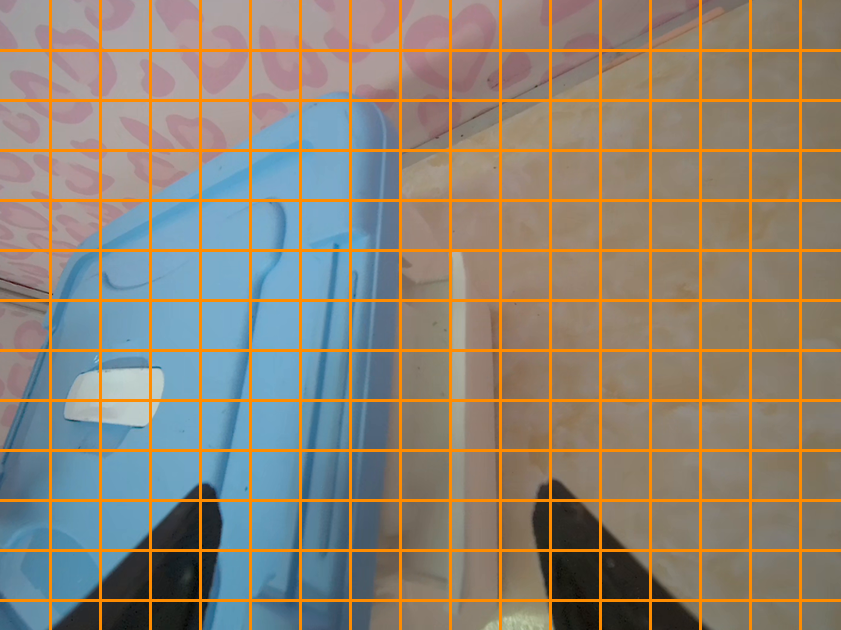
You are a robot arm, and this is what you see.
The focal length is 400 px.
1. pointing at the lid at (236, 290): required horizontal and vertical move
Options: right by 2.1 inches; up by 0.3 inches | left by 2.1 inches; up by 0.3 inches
left by 2.1 inches; up by 0.3 inches
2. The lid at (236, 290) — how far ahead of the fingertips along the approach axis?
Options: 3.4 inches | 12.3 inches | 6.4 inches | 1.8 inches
3.4 inches
